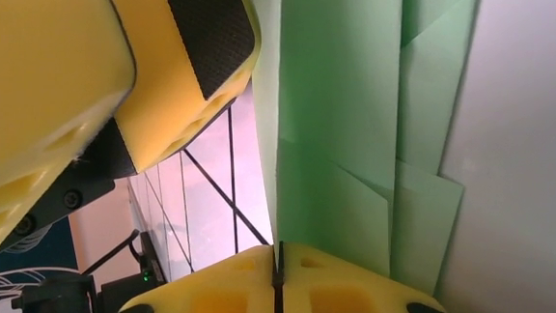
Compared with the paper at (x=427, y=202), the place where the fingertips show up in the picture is lower.
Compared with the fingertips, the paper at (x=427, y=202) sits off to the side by 3cm right.
